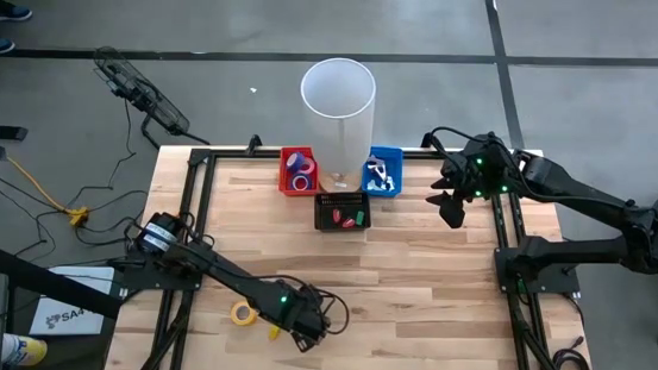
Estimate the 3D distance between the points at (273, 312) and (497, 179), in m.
0.513
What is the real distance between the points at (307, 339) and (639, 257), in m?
0.681
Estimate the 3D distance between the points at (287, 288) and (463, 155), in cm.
48.7
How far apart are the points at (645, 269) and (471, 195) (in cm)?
33.4
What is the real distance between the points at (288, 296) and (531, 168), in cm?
52.2
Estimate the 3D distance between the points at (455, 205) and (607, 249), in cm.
31.0
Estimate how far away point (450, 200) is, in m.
0.798
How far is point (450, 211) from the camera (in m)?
0.784
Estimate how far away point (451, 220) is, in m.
0.798
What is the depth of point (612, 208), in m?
0.662
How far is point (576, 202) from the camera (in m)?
0.684
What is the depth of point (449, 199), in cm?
79.9
